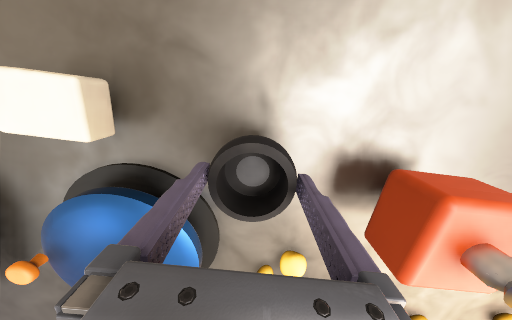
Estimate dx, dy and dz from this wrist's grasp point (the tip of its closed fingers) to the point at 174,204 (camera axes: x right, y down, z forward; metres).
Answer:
(-0.043, 0.010, -0.068)

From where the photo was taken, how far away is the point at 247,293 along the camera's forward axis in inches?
1.99

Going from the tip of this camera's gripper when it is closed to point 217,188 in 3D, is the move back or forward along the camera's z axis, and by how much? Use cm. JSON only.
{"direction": "back", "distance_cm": 1.9}

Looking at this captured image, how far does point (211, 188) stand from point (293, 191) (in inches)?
2.64

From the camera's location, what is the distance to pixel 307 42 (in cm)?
16.3

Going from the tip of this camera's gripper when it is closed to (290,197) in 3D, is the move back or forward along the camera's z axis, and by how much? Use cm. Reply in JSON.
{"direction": "back", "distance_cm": 1.8}

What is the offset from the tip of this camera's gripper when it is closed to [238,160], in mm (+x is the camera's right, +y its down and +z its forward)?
(-14, -15, 1)

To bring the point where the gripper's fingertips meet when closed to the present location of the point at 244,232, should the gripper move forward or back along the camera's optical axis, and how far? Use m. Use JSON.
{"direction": "forward", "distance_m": 0.070}

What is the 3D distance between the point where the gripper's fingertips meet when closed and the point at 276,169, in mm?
23

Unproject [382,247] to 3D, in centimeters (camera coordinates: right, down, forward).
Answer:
(11.7, 8.1, 16.7)

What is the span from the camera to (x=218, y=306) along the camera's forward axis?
0.153ft

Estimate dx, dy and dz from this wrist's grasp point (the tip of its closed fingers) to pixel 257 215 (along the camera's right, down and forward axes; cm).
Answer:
(0.4, 3.3, -1.2)

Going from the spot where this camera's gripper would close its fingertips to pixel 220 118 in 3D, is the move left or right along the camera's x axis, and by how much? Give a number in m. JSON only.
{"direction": "left", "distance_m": 0.034}

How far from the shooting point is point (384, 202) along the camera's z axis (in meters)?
0.17

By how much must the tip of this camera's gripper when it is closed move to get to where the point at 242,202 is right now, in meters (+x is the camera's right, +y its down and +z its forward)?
(-0.011, 0.026, 0.004)

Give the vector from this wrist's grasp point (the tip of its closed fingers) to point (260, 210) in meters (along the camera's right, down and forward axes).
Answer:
(0.006, 0.030, -0.006)

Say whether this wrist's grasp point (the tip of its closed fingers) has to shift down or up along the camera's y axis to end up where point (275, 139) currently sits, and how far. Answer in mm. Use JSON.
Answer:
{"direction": "up", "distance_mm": 37}

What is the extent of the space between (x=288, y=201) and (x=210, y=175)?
0.07 m

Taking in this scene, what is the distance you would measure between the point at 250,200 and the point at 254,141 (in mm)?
69

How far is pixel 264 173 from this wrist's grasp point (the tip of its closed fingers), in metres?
0.01
